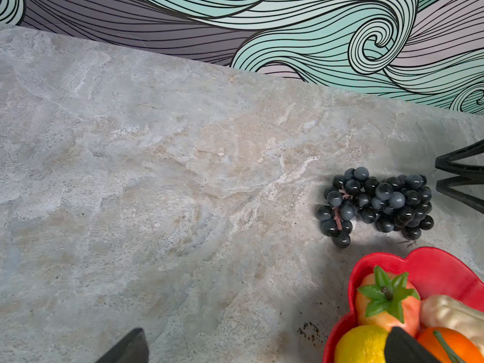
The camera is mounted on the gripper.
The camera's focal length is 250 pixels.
**Distance, please: fingertips to the red scalloped fruit bowl at (457,273). Answer in m.**
0.263 meters

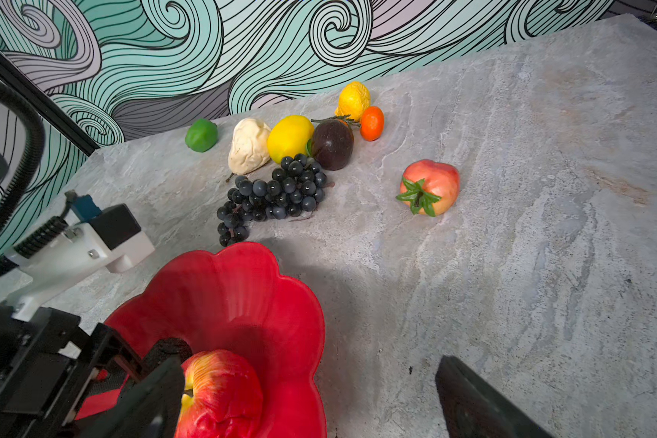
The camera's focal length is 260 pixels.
**Distance, please: fingertips to the red-yellow apple at (218,398). Answer in m.**
0.123 meters

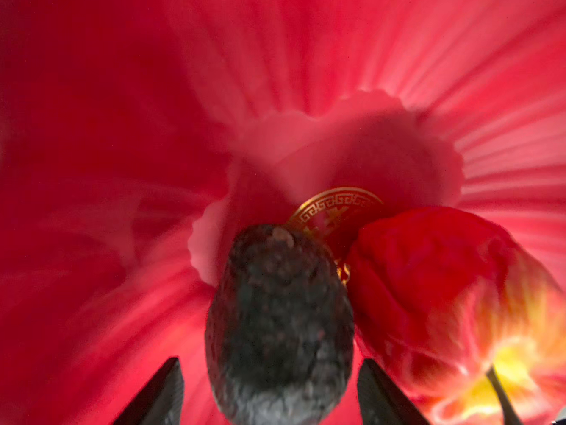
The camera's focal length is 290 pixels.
**Distance, please: fingertips to the dark avocado at (278,334). Answer in m.**
0.015 meters

